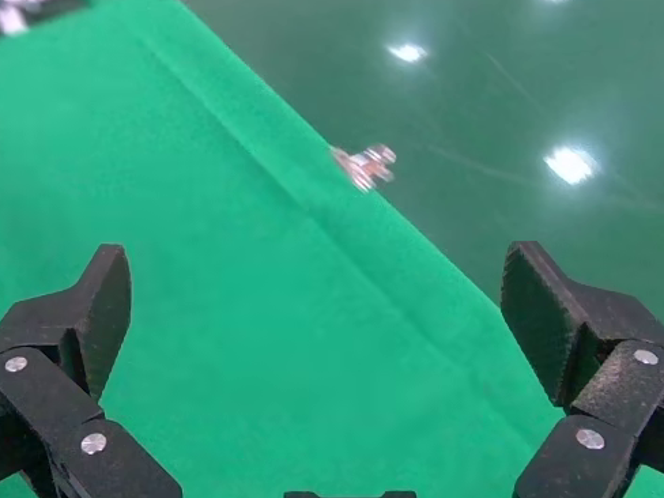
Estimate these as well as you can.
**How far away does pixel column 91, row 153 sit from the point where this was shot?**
~73.4 cm

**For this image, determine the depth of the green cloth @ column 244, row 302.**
~58.2 cm

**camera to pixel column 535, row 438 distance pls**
~49.2 cm

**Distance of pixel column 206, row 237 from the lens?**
~63.8 cm

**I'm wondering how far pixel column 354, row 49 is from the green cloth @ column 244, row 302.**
~42.9 cm

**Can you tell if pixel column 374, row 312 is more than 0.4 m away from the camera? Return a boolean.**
true

